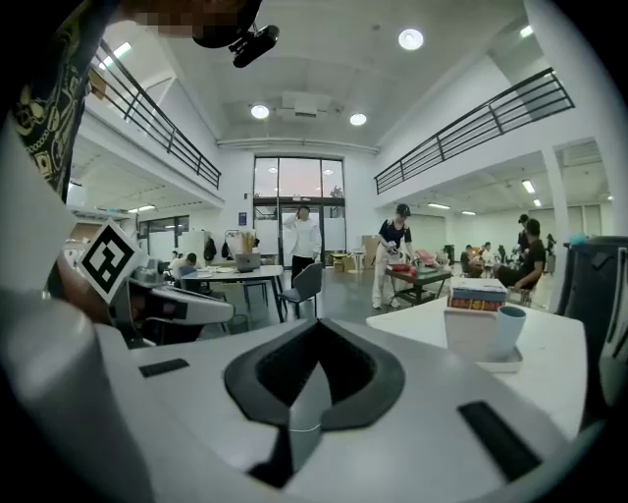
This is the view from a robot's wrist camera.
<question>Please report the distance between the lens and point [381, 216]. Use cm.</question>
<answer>582</answer>
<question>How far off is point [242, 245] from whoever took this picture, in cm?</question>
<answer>461</answer>
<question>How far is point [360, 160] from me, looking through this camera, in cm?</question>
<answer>560</answer>
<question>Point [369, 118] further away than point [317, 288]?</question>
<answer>yep</answer>
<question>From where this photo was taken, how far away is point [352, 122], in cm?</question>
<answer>399</answer>
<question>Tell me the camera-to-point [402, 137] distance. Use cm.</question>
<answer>384</answer>
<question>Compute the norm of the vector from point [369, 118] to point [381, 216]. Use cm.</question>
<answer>370</answer>
